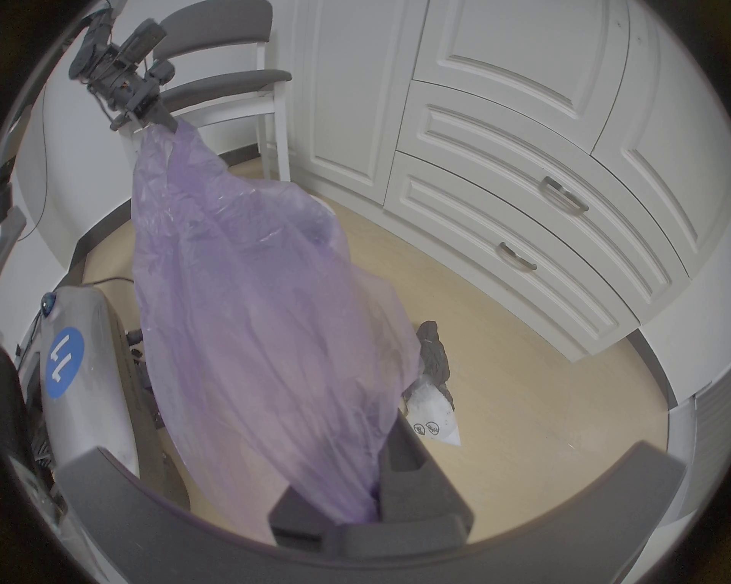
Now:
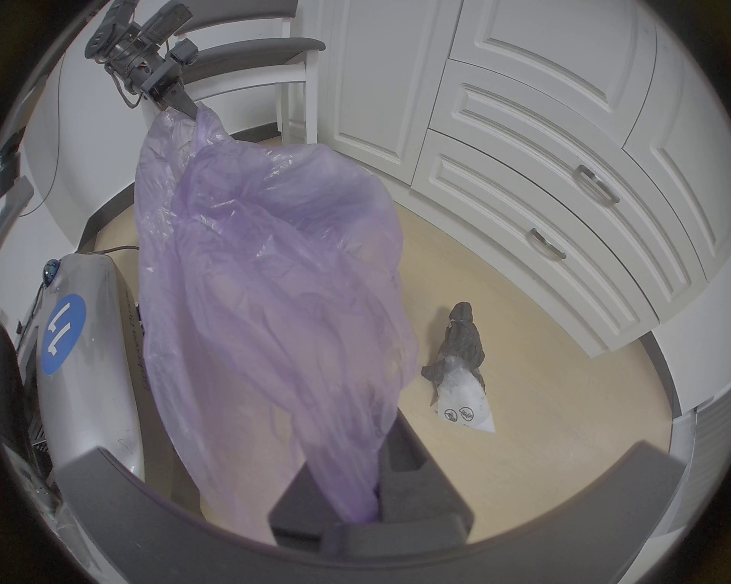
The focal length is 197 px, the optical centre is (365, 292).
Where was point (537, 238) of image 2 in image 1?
[507, 252]
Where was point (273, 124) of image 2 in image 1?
[254, 146]
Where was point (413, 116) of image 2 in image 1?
[382, 139]
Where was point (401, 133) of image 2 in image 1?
[372, 156]
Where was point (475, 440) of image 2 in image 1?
[448, 452]
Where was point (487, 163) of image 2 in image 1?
[453, 181]
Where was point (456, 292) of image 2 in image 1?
[428, 310]
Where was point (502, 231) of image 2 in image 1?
[472, 246]
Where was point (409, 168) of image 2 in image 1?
[381, 189]
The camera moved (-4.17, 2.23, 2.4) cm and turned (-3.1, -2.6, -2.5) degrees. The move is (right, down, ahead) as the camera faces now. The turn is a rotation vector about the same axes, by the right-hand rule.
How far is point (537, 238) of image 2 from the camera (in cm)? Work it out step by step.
In image 1: (507, 252)
Lens distortion: too large to triangulate
Estimated depth: about 36.6 cm
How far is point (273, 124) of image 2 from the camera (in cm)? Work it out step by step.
In image 1: (254, 146)
Lens distortion: too large to triangulate
Estimated depth: about 88.0 cm
